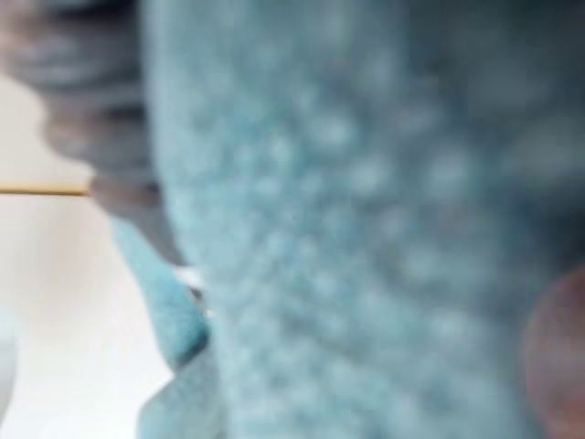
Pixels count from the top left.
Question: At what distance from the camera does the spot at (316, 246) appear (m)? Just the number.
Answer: 0.073

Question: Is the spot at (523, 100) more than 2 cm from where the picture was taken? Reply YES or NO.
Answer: YES

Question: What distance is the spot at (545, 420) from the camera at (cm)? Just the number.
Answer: 4.9

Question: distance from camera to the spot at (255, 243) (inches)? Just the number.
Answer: 2.1

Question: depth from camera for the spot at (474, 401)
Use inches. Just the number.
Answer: 1.2

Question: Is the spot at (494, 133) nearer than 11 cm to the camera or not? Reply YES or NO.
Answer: YES

